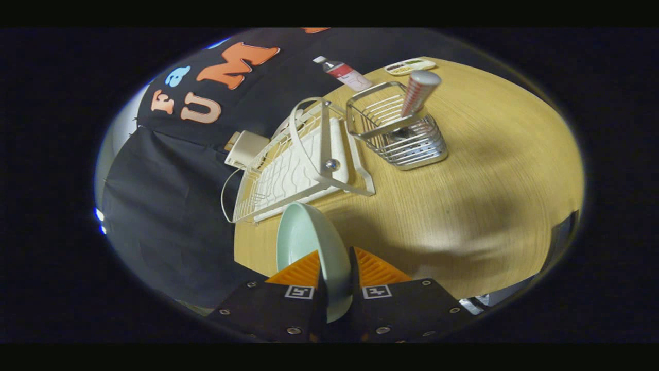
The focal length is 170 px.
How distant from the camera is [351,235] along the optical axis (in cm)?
27.4

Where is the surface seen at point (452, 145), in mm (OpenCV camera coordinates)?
(172, -78, 194)

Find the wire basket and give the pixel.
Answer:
[411, 141]

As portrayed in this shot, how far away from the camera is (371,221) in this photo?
0.26m

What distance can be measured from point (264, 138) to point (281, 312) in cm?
78.7

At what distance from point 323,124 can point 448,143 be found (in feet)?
0.65

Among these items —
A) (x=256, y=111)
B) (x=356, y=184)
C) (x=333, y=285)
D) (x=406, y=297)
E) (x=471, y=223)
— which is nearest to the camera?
(x=406, y=297)

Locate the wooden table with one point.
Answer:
(489,196)

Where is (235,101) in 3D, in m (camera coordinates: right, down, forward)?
(-0.477, -0.501, 0.590)

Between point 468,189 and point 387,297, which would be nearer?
point 387,297

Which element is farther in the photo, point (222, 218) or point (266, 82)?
point (222, 218)

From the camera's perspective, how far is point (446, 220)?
0.592ft

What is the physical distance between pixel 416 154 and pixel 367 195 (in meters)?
0.11

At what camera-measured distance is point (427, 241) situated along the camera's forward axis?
190 mm

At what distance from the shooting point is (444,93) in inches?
7.88

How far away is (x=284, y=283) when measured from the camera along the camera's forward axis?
0.09 m

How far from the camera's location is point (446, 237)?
6.83 inches

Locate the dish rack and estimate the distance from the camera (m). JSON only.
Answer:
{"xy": [294, 165], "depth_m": 0.417}

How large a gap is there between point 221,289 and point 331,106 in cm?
123.8

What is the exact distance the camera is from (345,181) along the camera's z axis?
0.28m
